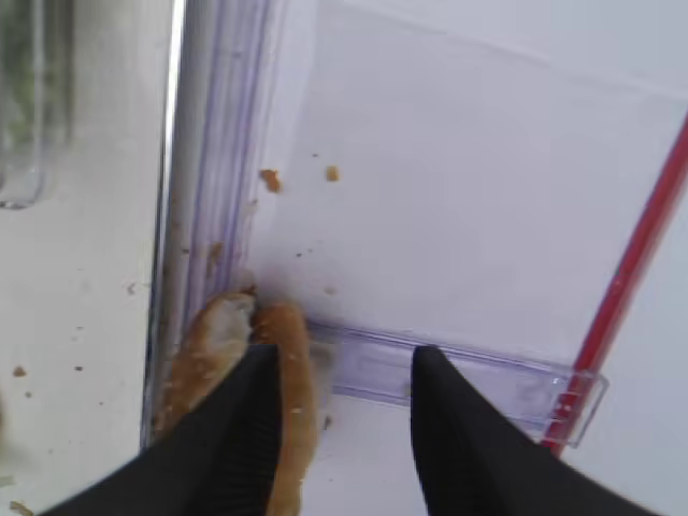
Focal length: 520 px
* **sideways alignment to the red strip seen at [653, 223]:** right by 12.1 cm
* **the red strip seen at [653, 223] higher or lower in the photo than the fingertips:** higher
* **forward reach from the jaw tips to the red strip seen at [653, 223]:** 9.7 cm
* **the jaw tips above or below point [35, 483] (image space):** above
